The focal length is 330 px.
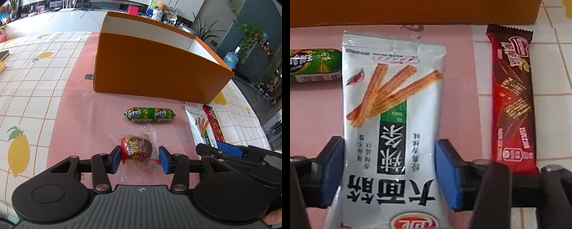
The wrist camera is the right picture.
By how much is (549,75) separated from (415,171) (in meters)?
0.132

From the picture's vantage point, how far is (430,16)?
0.801ft

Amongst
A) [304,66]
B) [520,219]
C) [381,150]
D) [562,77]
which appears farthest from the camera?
[562,77]

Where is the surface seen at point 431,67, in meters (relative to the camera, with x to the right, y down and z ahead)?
(0.000, -0.023, 0.163)

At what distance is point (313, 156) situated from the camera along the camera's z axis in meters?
0.188

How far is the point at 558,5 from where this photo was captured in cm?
26.8

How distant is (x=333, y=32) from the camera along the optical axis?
24.5cm

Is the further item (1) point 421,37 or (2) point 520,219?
(1) point 421,37

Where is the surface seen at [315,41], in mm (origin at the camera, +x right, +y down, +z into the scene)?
(-90, -56, 241)

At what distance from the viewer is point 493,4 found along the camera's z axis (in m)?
0.235

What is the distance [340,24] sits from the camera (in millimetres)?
248

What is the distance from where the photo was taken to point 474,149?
7.57 inches

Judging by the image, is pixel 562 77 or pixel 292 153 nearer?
pixel 292 153

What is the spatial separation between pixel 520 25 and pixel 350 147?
6.93 inches

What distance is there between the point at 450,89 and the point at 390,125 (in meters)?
0.078

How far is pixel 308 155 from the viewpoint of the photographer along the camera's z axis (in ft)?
0.615

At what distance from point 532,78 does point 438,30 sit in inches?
3.16

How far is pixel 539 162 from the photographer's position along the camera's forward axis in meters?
0.188

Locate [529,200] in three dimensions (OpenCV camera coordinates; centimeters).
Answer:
(2.8, 2.4, 8.7)

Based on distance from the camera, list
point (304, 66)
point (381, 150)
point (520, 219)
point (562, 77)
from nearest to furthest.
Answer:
1. point (381, 150)
2. point (520, 219)
3. point (304, 66)
4. point (562, 77)

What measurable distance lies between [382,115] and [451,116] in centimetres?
6.6

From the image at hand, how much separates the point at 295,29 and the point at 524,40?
180mm

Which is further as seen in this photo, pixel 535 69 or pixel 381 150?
pixel 535 69
